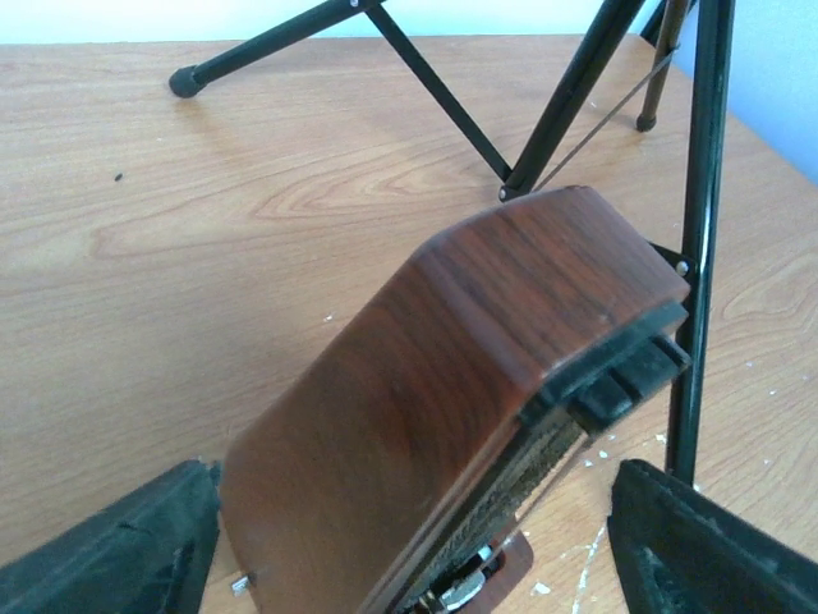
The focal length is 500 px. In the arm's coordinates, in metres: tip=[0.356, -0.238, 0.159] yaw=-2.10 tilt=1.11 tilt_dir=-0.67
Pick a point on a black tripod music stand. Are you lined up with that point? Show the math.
Black tripod music stand: at (692, 261)
Where the gripper would land if lowered straight down: (411, 491)
Offset right in the image: about 0.136 m
Offset up in the image: about 0.119 m
Image right, in the arm's axes = (cos(yaw), sin(yaw)) = (cos(-2.10), sin(-2.10)) = (-0.505, -0.863)
Image up, in the arm's axes = (-sin(yaw), cos(yaw)) = (0.863, -0.505)
Move = offset right * image right + offset up * image up = 0.136 * (-0.505, -0.863) + 0.119 * (0.863, -0.505) = (0.034, -0.177) m
Goal = tip + move = (0.356, -0.238) + (0.034, -0.177) = (0.390, -0.415) m
Length of the move = sqrt(0.034^2 + (-0.177)^2) = 0.180 m
Lined up (within 0.02 m)? 0.180 >= 0.02, so no
